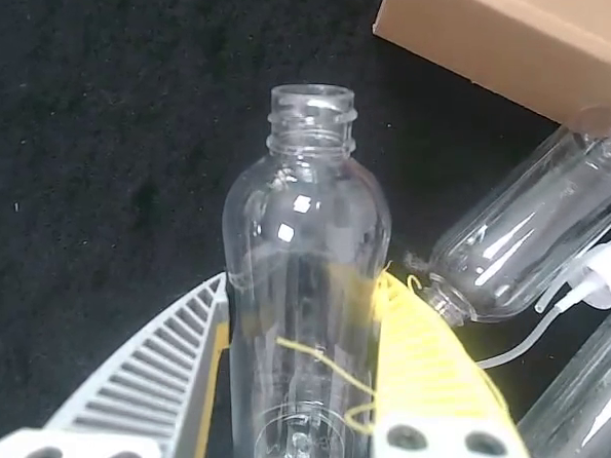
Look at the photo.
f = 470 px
What is the depth value of the spot at <564, 435>? A rough figure will do.

18 centimeters

How far does the camera sit from the spot at <567, 447>? A rough figure will do.

18 centimeters

Judging from the image, how far is the spot at <420, 162> from the spot at <567, 447>? A rough figure will do.

12 centimeters

I'm wondering how far the spot at <146, 217> is from the spot at <564, 435>. A rough figure will do.

19 centimeters

Between the spot at <21, 257> and the spot at <459, 164>, what's the distance? A rough figure will do.

19 centimeters

Depth estimate for the spot at <459, 164>, please. A rough figure will do.

21 centimeters

